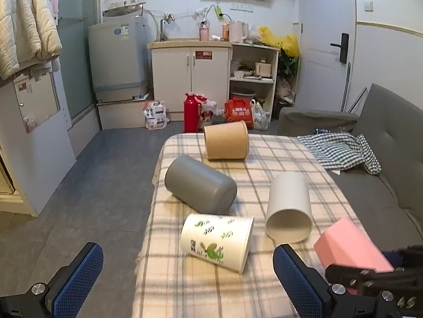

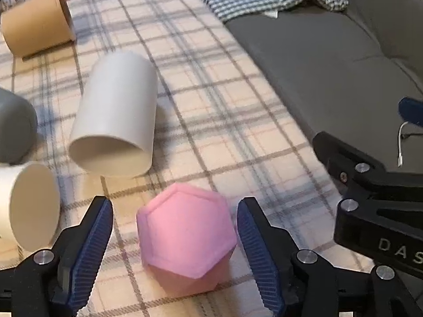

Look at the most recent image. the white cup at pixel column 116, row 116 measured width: 66 millimetres
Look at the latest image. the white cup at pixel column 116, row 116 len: 119 millimetres
